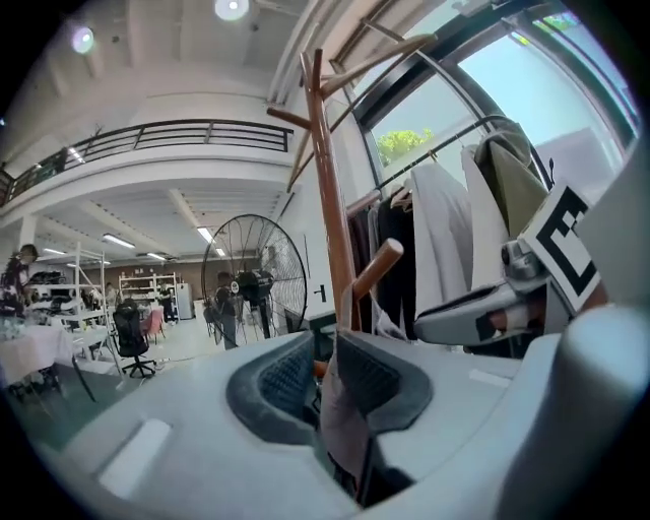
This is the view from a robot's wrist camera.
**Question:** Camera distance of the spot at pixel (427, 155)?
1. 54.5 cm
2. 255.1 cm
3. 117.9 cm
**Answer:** 1.

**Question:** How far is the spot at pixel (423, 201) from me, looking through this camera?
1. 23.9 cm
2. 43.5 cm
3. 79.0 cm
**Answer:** 2.

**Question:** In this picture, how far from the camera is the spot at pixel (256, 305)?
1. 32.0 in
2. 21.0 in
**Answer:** 1.

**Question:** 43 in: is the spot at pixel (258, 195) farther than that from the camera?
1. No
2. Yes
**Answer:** 2.

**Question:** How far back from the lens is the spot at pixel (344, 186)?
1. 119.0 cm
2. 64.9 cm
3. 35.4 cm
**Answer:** 1.

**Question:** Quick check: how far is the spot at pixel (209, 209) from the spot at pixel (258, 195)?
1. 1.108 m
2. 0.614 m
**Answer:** 1.

